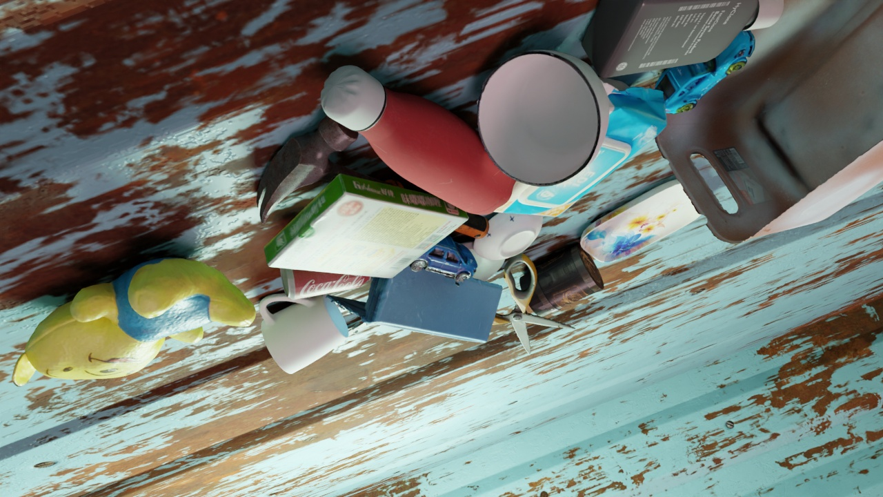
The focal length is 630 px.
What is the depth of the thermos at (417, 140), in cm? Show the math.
Opposite edges: (325, 82), (510, 197)
Real span across the view: about 19.4 cm
Span in pixels = sqrt((510 - 325)^2 + (197 - 82)^2) = 218 px
Depth = focal length * real span / span in pixels = 630 * 19.4 / 218 = 56.1 cm
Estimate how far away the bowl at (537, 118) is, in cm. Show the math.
Opposite edges: (545, 50), (545, 186)
Real span across the view: about 12.0 cm
Span in pixels = 186 - 50 = 136 px
Depth = focal length * real span / span in pixels = 630 * 12.0 / 136 = 55.6 cm
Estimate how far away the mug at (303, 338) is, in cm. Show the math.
Opposite edges: (261, 332), (348, 332)
Real span across the view: about 11.3 cm
Span in pixels = 348 - 261 = 87 px
Depth = focal length * real span / span in pixels = 630 * 11.3 / 87 = 81.8 cm
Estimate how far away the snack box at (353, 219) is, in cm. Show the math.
Opposite edges: (265, 253), (467, 217)
Real span across the view: about 21.0 cm
Span in pixels = sqrt((467 - 265)^2 + (253 - 217)^2) = 205 px
Depth = focal length * real span / span in pixels = 630 * 21.0 / 205 = 64.5 cm
